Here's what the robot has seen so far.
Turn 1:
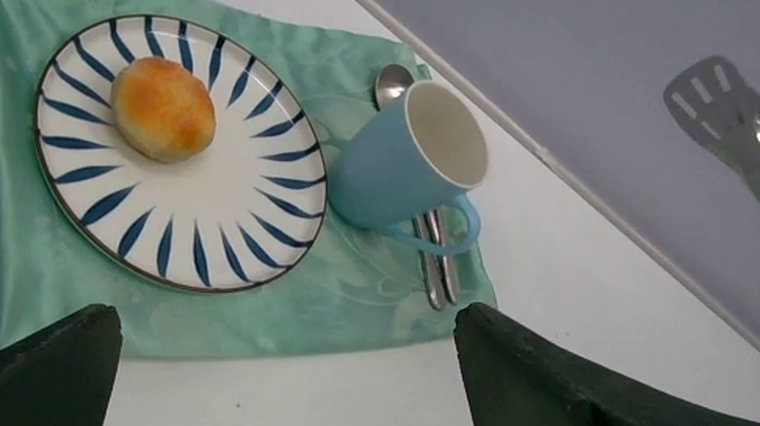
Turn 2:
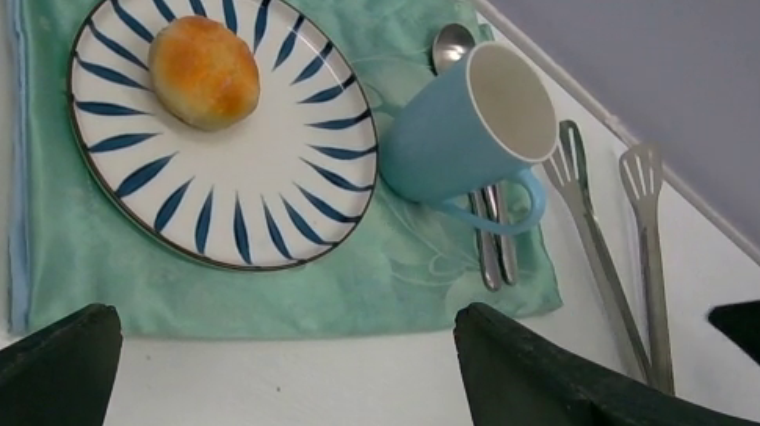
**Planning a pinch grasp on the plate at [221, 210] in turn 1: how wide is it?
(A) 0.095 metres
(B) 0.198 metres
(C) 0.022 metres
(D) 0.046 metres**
(B) 0.198 metres

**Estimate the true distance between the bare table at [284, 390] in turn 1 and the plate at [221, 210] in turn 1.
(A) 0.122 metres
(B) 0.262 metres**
(A) 0.122 metres

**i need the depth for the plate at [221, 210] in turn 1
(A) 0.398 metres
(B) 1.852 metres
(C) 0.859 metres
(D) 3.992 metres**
(A) 0.398 metres

